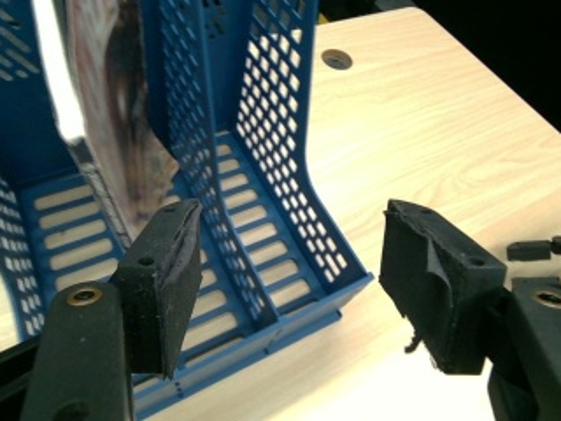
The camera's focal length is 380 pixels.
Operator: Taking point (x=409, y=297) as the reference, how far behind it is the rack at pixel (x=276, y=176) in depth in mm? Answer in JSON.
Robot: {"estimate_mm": 315}
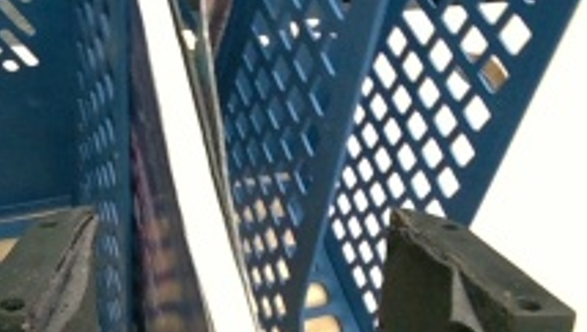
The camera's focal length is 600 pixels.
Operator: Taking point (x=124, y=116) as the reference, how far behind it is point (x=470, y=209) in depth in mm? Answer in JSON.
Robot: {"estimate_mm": 114}
